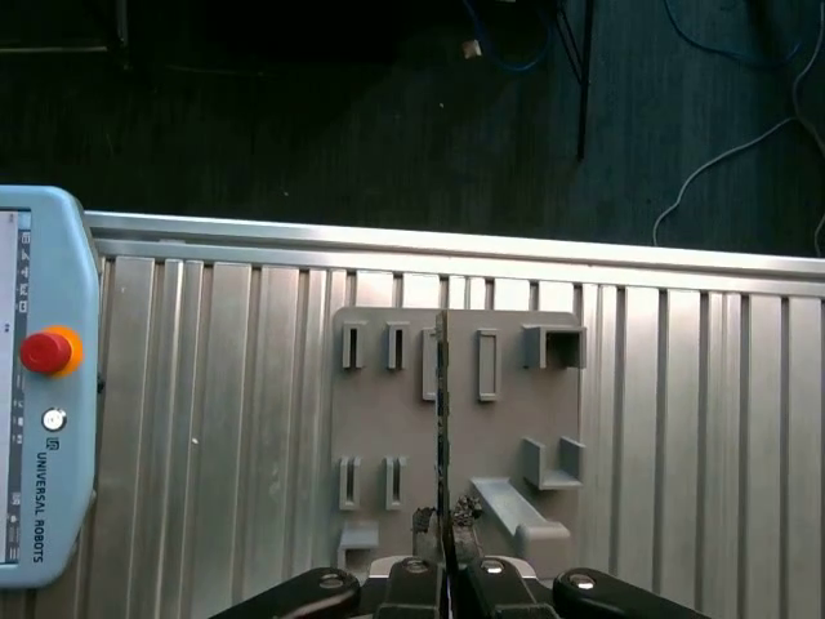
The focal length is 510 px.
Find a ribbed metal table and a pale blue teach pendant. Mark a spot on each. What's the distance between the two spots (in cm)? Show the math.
Ribbed metal table: pixel (219, 424), depth ≈ 41.6 cm
Pale blue teach pendant: pixel (40, 424), depth ≈ 36.8 cm
Difference across the image ≈ 11.4 cm
Depth difference = 41.6 - 36.8 = 4.8 cm
Straight-line distance = sqrt(difference across the image^2 + depth difference^2) = sqrt(11.4^2 + 4.8^2) = 12.4 cm
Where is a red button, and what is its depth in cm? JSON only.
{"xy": [45, 352], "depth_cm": 35.1}
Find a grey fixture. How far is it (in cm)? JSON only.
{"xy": [386, 424], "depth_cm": 42.2}
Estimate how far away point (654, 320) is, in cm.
45.3
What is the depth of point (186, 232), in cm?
41.9
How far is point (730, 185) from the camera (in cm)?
132.9
